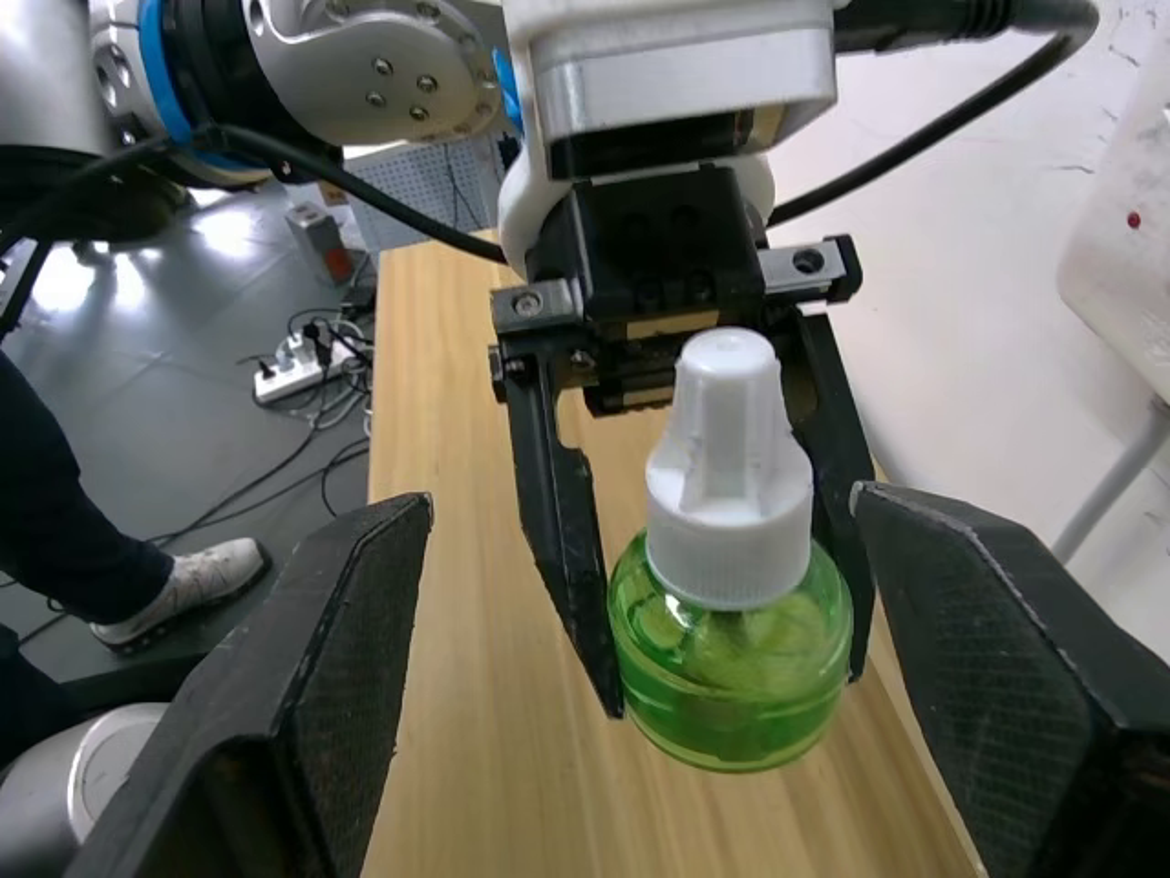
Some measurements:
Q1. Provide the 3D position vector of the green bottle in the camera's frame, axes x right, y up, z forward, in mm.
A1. (21, -25, 110)

